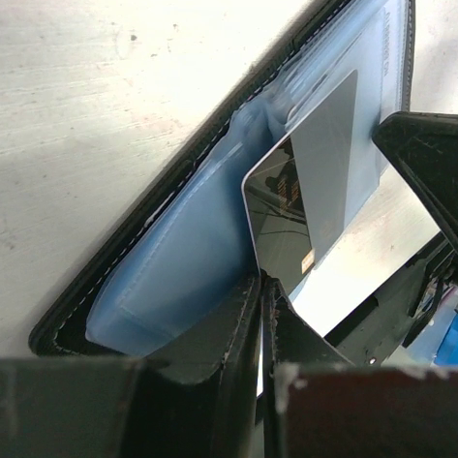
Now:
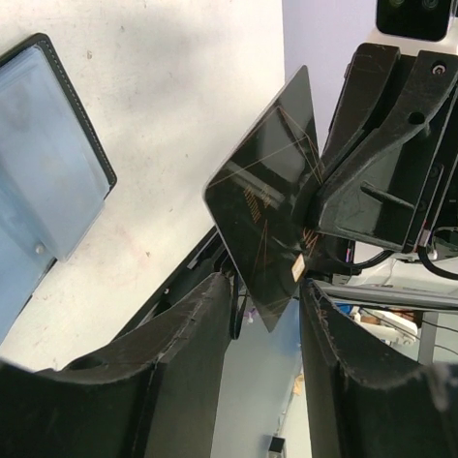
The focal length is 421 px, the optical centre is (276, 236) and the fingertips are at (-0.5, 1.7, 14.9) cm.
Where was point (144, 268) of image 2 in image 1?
[382, 262]
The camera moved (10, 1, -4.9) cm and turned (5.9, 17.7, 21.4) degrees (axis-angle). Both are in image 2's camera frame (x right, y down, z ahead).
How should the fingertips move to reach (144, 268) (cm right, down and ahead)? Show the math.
Match in image 1: (382, 262)
Lens distortion: small
With the camera's turn undone = (382, 262) rotated by (-5.9, -17.7, -21.4) degrees = (263, 288)
Shift in x = 263 - 144 = 119 px
Pixels from centre = 263 - 276 = -13 px
Depth = (focal length * move right - pixels from centre * move ahead) / shift = (421 * 10 - (-13) * (-4.9)) / 119 = (4210 - 63.7) / 119 = 4146.3 / 119 = 34.8 cm
Right of the camera = (x - centre x) * depth / focal length = (144 - 276) * 34.8 / 421 = -10.9 cm
Down from the camera = (y - centre y) * depth / focal length = (268 - 236) * 34.8 / 421 = 2.6 cm
From the fingertips = (right, down, depth) - fingertips = (-10.9, 2.6, 34.8) - (-0.5, 1.7, 14.9) = (-10.4, 0.9, 19.9) cm
Between the fingers? no
